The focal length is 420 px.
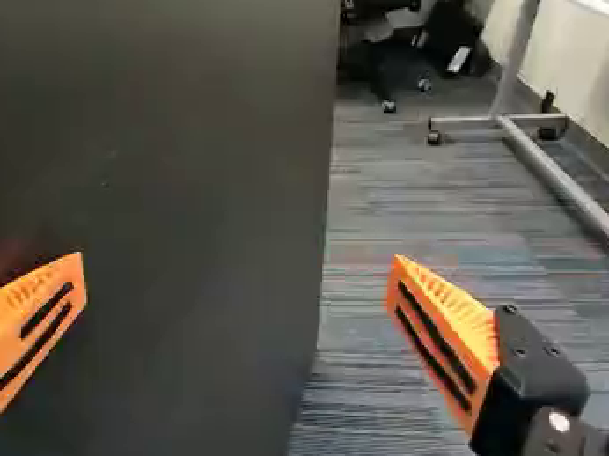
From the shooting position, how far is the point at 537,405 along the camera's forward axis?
130mm

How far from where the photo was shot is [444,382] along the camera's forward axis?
156 millimetres

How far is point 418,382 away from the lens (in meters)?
1.132

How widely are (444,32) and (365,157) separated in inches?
54.05

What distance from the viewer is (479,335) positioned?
14.6 cm

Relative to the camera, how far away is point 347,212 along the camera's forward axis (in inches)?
63.16

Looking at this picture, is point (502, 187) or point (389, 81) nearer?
point (502, 187)

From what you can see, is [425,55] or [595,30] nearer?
[595,30]

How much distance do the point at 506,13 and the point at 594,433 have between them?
273.0 cm

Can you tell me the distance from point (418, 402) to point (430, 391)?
0.144 feet

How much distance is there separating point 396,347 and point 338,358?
0.155 metres

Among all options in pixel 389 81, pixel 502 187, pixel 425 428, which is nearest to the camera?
pixel 425 428

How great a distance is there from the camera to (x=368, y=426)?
104.2 centimetres

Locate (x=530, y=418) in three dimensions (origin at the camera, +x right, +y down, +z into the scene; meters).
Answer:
(0.055, 0.047, 0.124)

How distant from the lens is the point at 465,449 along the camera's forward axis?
1.028 m

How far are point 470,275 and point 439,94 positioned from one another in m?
1.343

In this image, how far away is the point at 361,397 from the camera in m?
1.091

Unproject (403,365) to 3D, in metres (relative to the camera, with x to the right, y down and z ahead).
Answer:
(0.234, 0.333, 1.162)

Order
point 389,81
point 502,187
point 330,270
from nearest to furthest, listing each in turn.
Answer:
point 330,270 → point 502,187 → point 389,81

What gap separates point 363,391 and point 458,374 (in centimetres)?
101.7

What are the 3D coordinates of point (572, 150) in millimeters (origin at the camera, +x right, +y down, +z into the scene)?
(1087, -337, 1939)

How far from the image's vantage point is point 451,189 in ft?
5.678
